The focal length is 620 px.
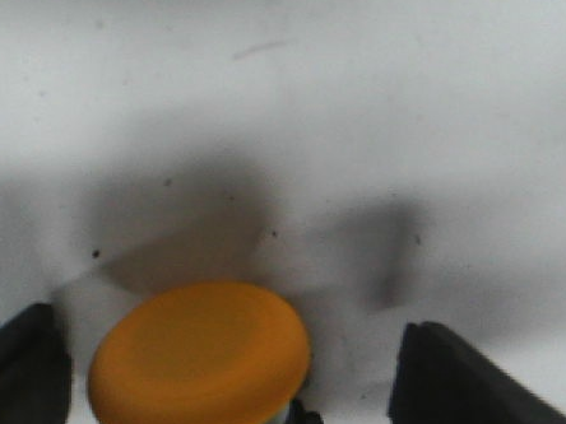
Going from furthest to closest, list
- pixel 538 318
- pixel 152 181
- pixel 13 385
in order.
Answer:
pixel 538 318, pixel 152 181, pixel 13 385

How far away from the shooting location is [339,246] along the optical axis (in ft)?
0.40

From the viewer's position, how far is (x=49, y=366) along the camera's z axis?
10.1 centimetres

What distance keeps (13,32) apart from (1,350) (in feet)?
0.16

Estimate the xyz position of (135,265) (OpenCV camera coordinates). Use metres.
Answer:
(-0.027, 0.010, 0.114)

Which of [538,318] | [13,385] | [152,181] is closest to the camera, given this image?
[13,385]

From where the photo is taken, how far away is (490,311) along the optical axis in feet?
0.43

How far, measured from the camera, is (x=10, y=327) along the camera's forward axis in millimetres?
98

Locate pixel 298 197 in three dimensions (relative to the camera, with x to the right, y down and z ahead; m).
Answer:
(0.003, -0.003, 0.115)

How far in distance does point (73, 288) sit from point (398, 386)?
6.2 cm

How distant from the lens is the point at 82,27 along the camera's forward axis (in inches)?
3.83

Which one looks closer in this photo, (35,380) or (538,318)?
(35,380)

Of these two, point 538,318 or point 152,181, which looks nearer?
point 152,181

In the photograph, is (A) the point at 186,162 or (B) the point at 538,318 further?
(B) the point at 538,318

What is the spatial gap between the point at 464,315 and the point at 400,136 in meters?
0.04

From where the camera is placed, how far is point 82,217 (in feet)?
0.36

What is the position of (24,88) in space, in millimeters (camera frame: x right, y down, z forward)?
(-42, -20, 99)

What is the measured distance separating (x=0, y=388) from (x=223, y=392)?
0.03 m

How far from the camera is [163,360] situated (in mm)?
104

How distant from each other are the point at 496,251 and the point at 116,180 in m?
0.07

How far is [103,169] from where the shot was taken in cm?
10.7

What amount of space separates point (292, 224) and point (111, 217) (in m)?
0.03

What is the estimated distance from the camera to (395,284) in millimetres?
126
